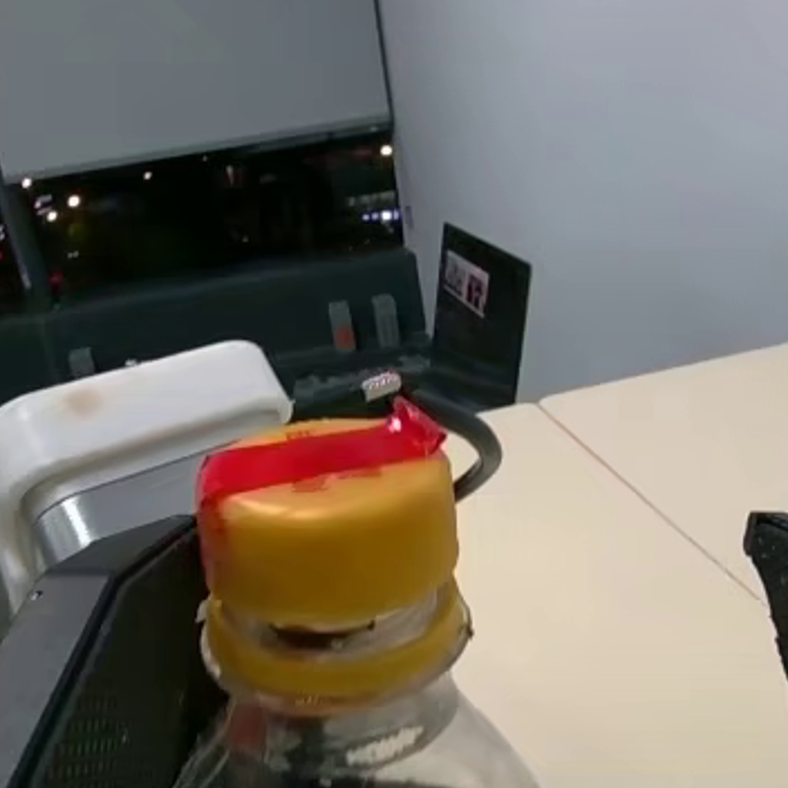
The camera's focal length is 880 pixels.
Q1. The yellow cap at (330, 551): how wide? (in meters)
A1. 0.014 meters

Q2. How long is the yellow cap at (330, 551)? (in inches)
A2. 1.0 inches

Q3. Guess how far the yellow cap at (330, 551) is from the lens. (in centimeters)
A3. 8.4 centimeters

